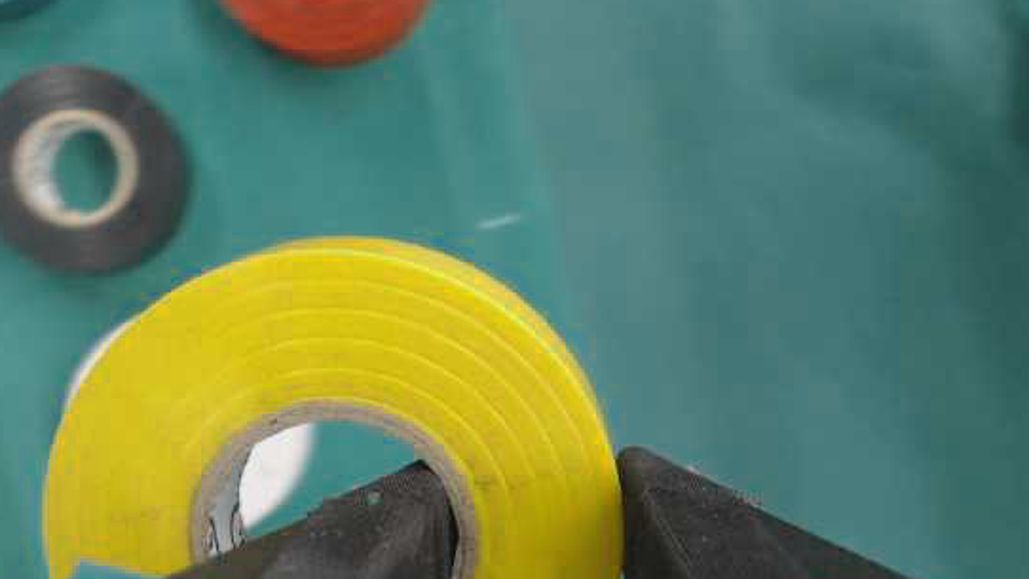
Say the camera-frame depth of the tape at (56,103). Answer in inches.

15.5

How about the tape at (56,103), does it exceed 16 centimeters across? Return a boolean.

False

